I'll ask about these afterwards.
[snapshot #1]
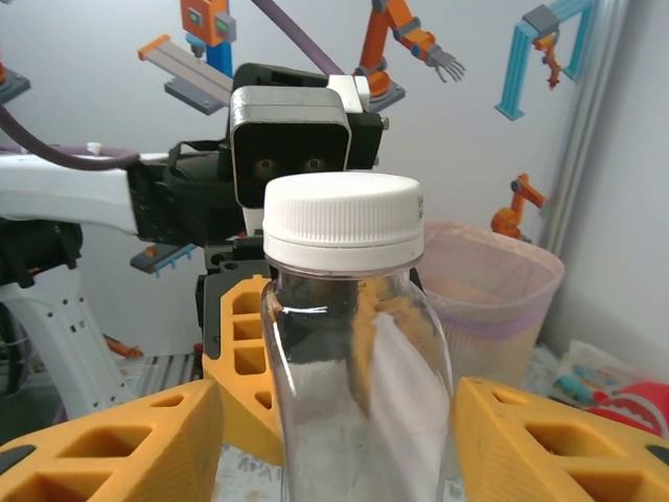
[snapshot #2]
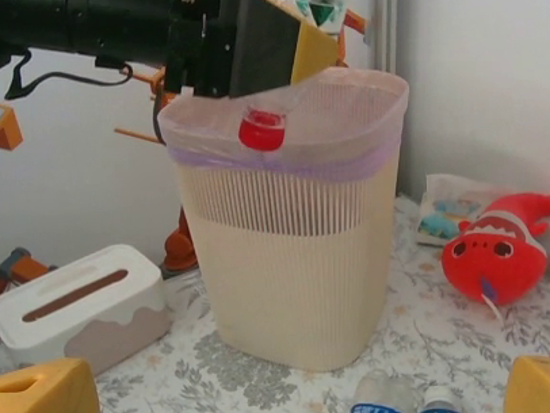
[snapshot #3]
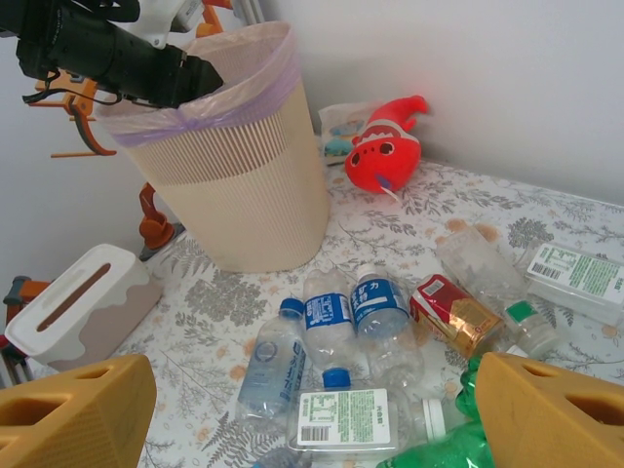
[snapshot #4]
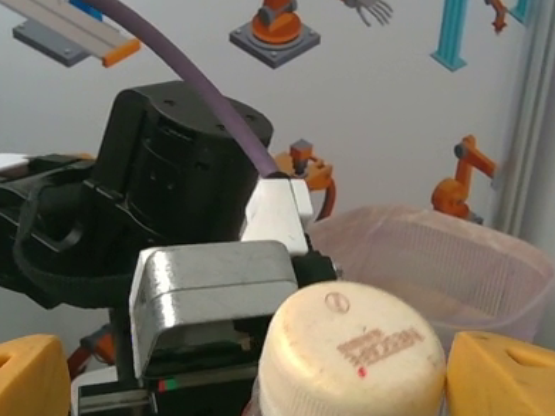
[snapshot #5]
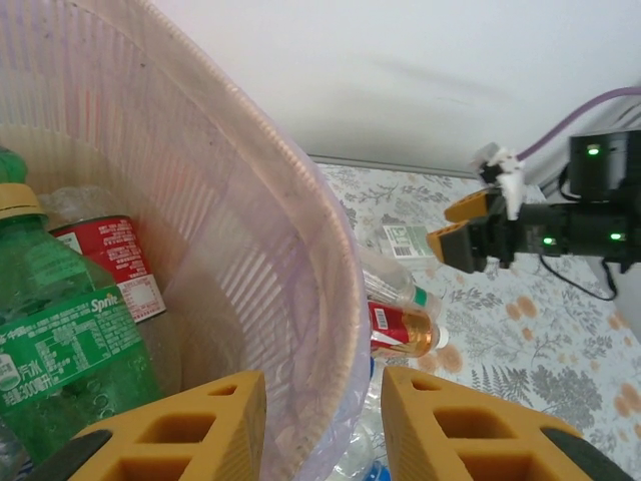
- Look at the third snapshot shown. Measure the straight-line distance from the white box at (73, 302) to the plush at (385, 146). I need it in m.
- 0.537 meters
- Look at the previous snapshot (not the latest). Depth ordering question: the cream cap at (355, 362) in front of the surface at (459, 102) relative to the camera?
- yes
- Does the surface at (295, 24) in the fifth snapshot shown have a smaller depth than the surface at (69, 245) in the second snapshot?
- yes
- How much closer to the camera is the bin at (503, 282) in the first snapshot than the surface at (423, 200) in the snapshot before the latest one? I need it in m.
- 0.228 meters
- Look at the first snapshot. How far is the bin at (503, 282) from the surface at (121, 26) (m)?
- 0.692 meters
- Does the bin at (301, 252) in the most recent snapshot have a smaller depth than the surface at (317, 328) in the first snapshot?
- no
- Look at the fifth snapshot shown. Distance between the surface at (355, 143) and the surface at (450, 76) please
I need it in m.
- 0.185 meters
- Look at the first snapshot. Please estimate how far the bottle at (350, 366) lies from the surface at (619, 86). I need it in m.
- 0.889 meters
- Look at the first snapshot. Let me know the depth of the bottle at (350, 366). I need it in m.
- 0.084 meters
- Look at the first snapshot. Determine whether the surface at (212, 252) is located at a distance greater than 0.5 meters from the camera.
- no
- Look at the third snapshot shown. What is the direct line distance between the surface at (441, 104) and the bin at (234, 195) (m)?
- 0.427 meters
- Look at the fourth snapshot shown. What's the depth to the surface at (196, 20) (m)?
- 0.687 meters
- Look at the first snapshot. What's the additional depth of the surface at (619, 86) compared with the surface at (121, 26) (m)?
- 0.151 meters
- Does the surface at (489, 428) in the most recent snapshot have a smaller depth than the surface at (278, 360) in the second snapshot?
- yes
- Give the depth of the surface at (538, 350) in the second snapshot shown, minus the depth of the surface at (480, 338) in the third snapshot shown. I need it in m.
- 0.235 meters
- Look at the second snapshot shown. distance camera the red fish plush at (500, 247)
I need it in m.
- 0.668 meters
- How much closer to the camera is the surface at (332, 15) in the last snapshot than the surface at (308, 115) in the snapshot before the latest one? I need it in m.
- 0.296 meters
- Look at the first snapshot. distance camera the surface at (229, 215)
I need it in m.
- 0.259 meters
